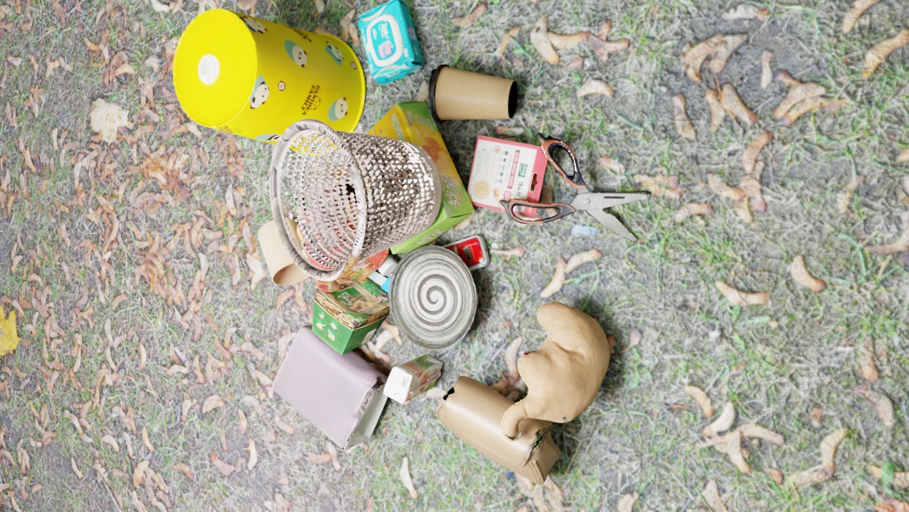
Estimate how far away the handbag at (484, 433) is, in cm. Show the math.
Edges: (444, 395), (555, 462)
True size ≈ 20.5 cm
Size in the image = √((555 − 444)² + (462 − 395)²) = 130 px
Focal length ≈ 650 px
Depth = focal length × true size / size in the image = 650 × 20.5 / 130 = 102.5 cm
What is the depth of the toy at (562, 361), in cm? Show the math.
Edges: (564, 304), (512, 437)
True size ≈ 21.2 cm
Size in the image = √((564 − 512)² + (437 − 304)²) = 143 px
Depth = focal length × true size / size in the image = 650 × 21.2 / 143 = 96.4 cm
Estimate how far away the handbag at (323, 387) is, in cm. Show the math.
Edges: (282, 363), (379, 417)
True size ≈ 20.5 cm
Size in the image = √((379 − 282)² + (417 − 363)²) = 111 px
Depth = focal length × true size / size in the image = 650 × 20.5 / 111 = 120.0 cm
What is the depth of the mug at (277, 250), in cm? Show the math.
Edges: (262, 225), (298, 283)
True size ≈ 12.8 cm
Size in the image = √((298 − 262)² + (283 − 225)²) = 68 px
Depth = focal length × true size / size in the image = 650 × 12.8 / 68 = 122.4 cm
